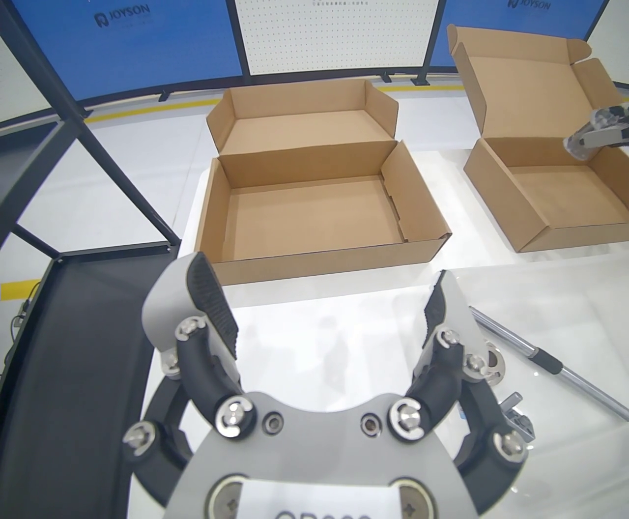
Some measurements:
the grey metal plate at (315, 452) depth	0.056 meters.
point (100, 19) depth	1.060 meters.
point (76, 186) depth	1.029 meters.
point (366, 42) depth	1.390 meters.
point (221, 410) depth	0.062 meters.
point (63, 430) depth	0.333 meters.
